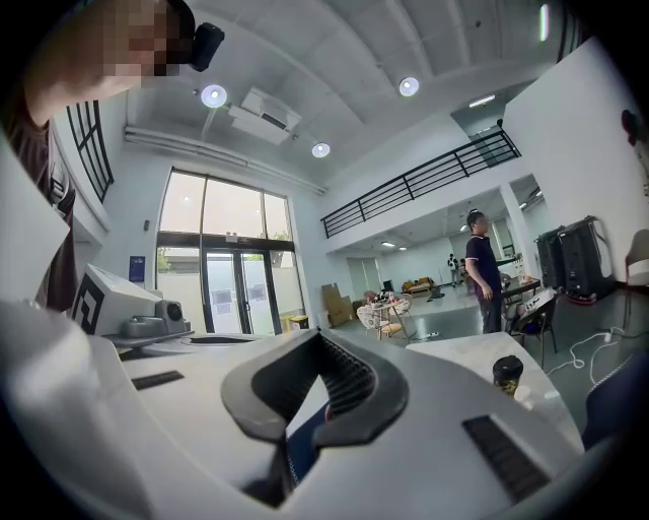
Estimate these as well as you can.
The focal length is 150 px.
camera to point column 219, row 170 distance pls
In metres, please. 3.187 m from the camera.
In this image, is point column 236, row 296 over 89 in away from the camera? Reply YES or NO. YES
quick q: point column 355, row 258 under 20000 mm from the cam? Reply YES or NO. YES
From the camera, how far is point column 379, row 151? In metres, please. About 4.094 m.
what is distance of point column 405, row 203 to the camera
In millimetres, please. Roughly 3594 mm.
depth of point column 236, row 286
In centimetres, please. Roughly 318.7 cm.
